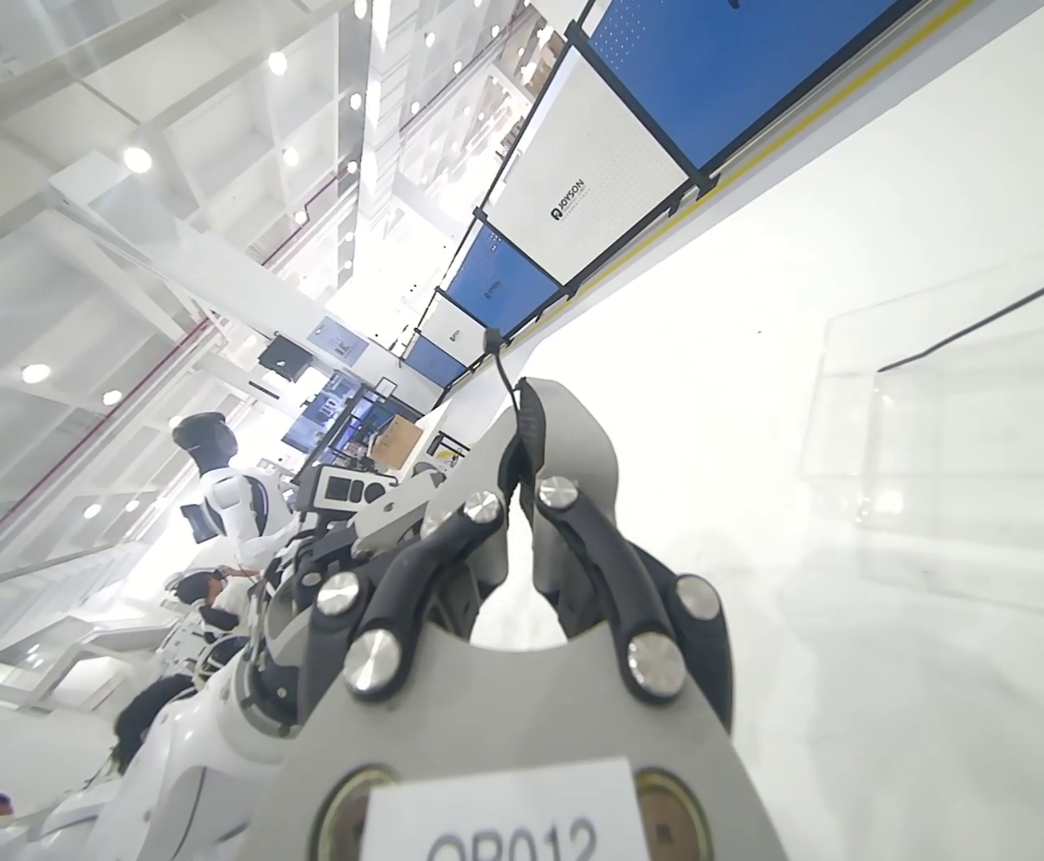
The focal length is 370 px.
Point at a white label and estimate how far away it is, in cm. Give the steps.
Pixel: (564, 811)
Opposite edges: (368, 809), (638, 809)
Size in the image = 638 − 368 = 270 px
Actual size ≈ 3.3 cm
Depth = focal length × actual size / size in the image = 370 × 3.3 / 270 = 4.5 cm
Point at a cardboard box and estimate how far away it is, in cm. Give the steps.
Pixel: (393, 447)
Opposite edges: (383, 463), (408, 421)
Size in the image = √((408 − 383)² + (463 − 421)²) = 49 px
Actual size ≈ 22.6 cm
Depth = focal length × actual size / size in the image = 370 × 22.6 / 49 = 170.7 cm
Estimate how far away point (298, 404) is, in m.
4.43
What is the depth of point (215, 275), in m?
3.81
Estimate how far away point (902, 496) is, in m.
0.16
